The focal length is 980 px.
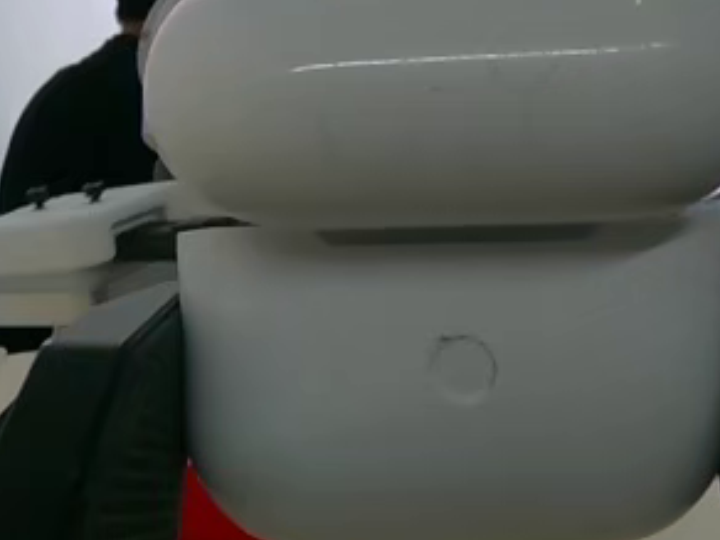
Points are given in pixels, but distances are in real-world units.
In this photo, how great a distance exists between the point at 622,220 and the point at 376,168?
0.071 feet

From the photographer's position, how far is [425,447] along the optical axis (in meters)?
0.09

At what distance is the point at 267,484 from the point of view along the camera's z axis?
87mm

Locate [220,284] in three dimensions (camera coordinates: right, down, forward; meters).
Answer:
(-0.012, 0.001, 0.087)

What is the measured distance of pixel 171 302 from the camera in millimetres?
93

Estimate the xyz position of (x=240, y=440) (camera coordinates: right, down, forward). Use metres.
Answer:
(-0.011, 0.015, 0.087)

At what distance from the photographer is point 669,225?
8.4cm

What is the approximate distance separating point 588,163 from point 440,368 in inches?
0.87

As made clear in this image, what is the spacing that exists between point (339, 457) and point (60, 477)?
0.03 meters

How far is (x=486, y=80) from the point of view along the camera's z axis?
7.4cm

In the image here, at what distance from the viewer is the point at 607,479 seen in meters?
0.08

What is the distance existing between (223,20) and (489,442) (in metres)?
0.04

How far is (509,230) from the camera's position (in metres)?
0.08

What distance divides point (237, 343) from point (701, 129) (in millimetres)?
43

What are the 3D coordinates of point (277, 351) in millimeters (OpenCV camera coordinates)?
(-7, 7, 86)

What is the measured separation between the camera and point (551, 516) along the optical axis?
0.281ft

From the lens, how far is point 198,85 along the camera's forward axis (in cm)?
7.7
